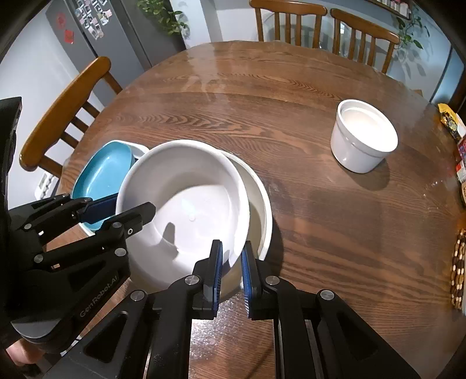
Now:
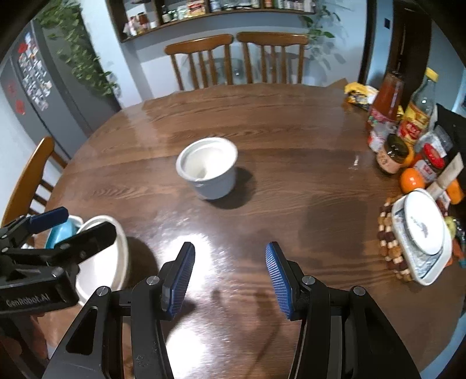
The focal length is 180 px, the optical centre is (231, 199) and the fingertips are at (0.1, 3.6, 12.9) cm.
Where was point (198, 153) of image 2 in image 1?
[349, 112]
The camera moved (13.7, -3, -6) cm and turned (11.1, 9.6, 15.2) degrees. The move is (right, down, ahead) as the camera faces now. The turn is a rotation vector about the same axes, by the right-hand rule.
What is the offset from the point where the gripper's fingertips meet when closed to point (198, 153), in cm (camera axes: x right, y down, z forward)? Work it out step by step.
Match in image 1: (349, 112)
Lens distortion: too large to triangulate
Depth by eye ~ 26.8 cm
Right of the camera ~ -5.1 cm
Down from the camera ~ -7.1 cm
From the fingertips = (right, down, depth) - fingertips = (-5.1, -7.1, 26.8) - (0.1, 3.6, 12.9) = (-5.2, -10.7, 13.9) cm
Between the fingers? no
